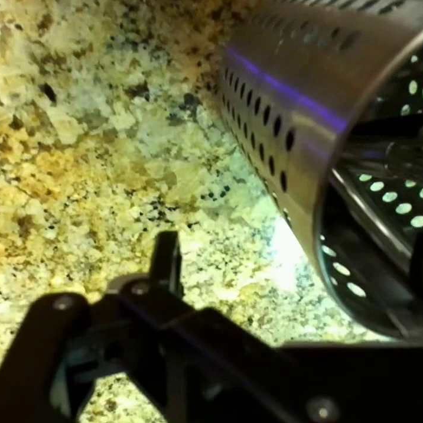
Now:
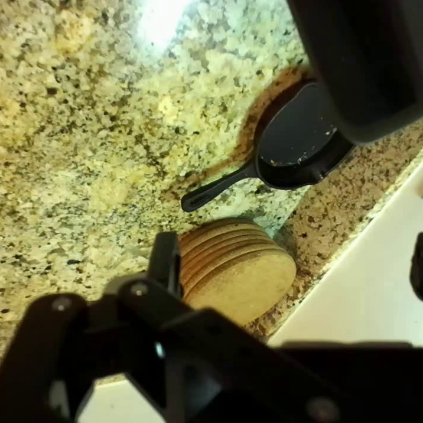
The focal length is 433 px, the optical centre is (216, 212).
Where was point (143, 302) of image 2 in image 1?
on the gripper
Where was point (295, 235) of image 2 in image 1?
out of view
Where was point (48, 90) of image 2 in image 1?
hidden
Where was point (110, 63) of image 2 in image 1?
hidden
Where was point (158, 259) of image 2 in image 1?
on the gripper
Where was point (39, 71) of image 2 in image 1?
hidden
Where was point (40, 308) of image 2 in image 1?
on the gripper
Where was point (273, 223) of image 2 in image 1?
out of view
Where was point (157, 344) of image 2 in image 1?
on the gripper
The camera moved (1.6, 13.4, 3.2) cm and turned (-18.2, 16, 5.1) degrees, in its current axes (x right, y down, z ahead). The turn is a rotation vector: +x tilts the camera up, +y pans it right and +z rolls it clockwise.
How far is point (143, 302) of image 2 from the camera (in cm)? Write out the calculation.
In image 1: it moves with the camera, so can't triangulate
Depth ≈ 11.0 cm
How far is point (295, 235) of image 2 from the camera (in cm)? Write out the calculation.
In image 1: out of view, so can't triangulate
Depth ≈ 66.0 cm
